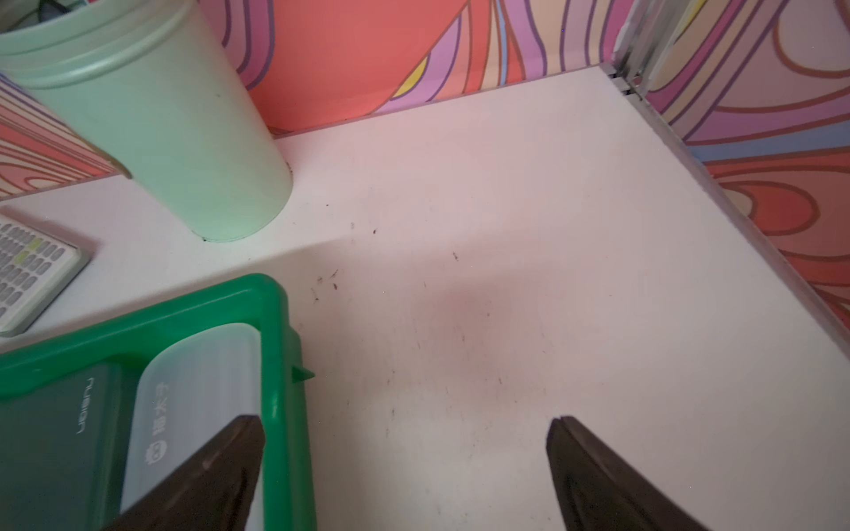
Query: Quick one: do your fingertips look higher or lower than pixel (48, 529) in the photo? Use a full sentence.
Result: The fingertips are higher in the photo.
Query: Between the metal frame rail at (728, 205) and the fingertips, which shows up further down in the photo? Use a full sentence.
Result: The fingertips are further down in the photo.
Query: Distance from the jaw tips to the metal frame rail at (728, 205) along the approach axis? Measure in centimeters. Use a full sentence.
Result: Along the gripper's pointing direction, the metal frame rail at (728, 205) lies ahead of the fingertips by 18.3 cm.
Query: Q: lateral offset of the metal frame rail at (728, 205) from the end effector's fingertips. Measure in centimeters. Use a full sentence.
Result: The lateral move that lines the hand up with the metal frame rail at (728, 205) is 26.1 cm right.
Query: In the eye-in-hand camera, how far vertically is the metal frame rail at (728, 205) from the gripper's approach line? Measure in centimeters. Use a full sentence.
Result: Relative to where the jaws point in the wrist view, the metal frame rail at (728, 205) is 1.8 cm up.
